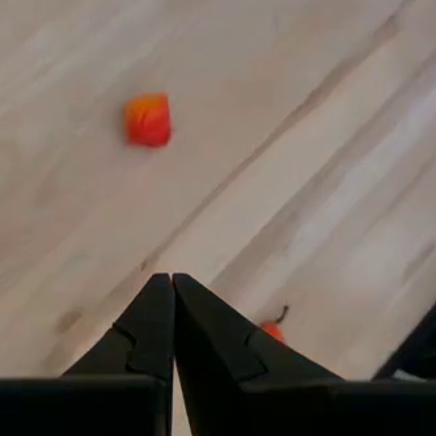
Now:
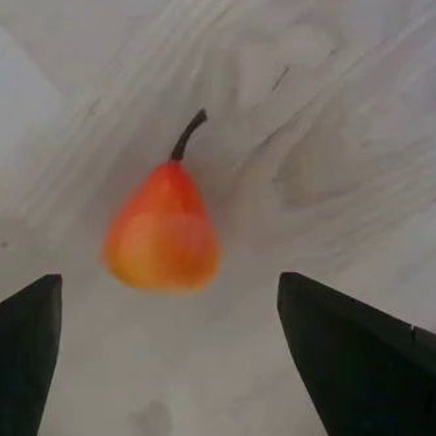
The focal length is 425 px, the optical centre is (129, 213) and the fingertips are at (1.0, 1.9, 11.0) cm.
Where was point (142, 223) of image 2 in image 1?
out of view
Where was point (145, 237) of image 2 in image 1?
out of view
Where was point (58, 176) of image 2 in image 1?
out of view
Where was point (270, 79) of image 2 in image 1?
out of view
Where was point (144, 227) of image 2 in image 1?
out of view
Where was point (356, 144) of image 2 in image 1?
[5, 224]
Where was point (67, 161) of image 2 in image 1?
out of view
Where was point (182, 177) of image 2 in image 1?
out of view
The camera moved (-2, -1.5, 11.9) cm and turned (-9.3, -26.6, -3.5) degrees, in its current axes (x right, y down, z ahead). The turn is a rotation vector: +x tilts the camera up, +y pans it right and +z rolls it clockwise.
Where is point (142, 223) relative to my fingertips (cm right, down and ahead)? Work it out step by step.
Match in image 1: out of view, so can't triangulate
Estimated depth ≈ 10.9 cm
Right of the camera = (x − centre x) × depth / focal length = (142 − 129) × 10.9 / 425 = 0.3 cm
Down from the camera = (y − centre y) × depth / focal length = (223 − 213) × 10.9 / 425 = 0.3 cm
Offset = (right, down, depth) − fingertips = (0.3, 0.3, 10.9) − (1.0, 1.9, 11.0) = (-0.7, -1.6, -0.1) cm
Between the fingers? maybe
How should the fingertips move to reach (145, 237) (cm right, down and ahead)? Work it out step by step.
Match in image 1: out of view, so can't triangulate
Estimated depth ≈ 10.8 cm
Right of the camera = (x − centre x) × depth / focal length = (145 − 129) × 10.8 / 425 = 0.4 cm
Down from the camera = (y − centre y) × depth / focal length = (237 − 213) × 10.8 / 425 = 0.6 cm
Offset = (right, down, depth) − fingertips = (0.4, 0.6, 10.8) − (1.0, 1.9, 11.0) = (-0.6, -1.3, -0.2) cm
Between the fingers? maybe
